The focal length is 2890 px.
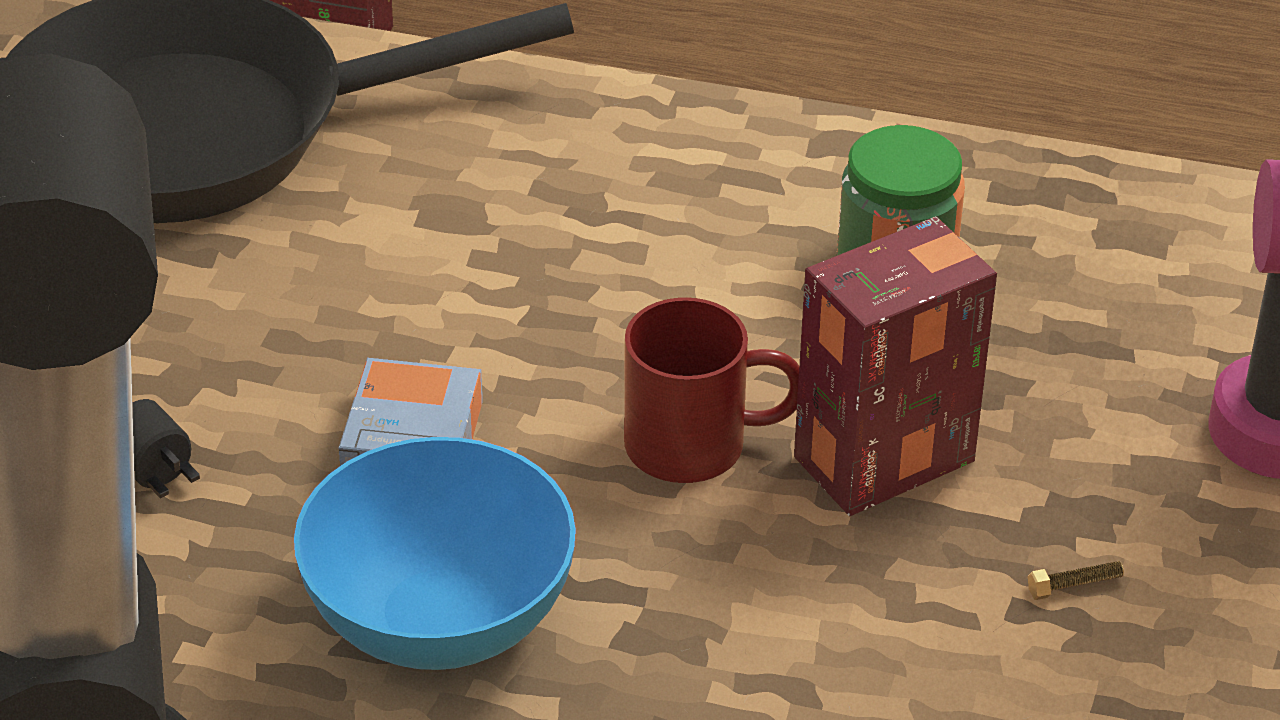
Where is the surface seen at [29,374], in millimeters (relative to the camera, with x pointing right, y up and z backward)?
(-279, -7, -1319)

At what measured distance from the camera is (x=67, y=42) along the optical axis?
206.4 cm

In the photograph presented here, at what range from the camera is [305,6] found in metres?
3.37

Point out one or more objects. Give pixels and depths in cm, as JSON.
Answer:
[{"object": "plug", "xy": [159, 448], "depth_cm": 175.0}, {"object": "mug", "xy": [698, 408], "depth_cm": 173.8}]

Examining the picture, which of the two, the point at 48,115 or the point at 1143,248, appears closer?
the point at 48,115

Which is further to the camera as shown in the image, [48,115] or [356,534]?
[356,534]

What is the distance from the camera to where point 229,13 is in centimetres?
208.8

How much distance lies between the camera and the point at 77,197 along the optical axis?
48.87 inches

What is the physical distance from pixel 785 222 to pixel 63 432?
73.3cm

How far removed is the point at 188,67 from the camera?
82.10 inches

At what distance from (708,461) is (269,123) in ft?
1.52

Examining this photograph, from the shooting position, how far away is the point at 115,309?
128.1cm

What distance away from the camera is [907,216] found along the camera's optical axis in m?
1.85

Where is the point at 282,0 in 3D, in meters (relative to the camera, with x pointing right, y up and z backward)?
(-0.418, 0.420, -3.374)

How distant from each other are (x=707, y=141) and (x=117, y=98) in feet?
2.52

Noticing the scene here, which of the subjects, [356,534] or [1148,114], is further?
[1148,114]

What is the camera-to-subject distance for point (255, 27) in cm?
208.3

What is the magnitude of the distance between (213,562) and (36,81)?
19.50 inches
